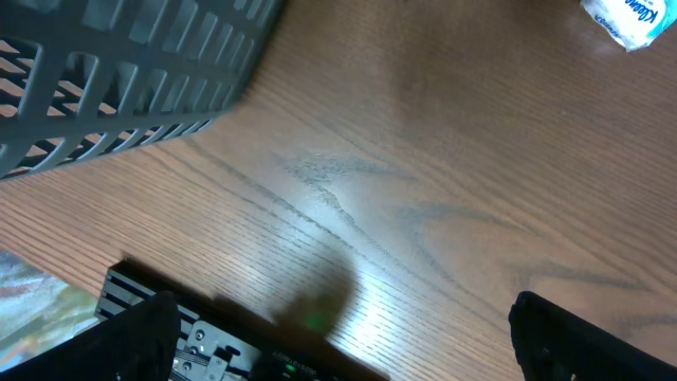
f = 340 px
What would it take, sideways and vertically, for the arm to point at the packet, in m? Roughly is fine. Approximately 0.20m to the right and 0.07m up.
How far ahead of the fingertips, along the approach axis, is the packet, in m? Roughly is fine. Roughly 0.19m ahead of the tips.
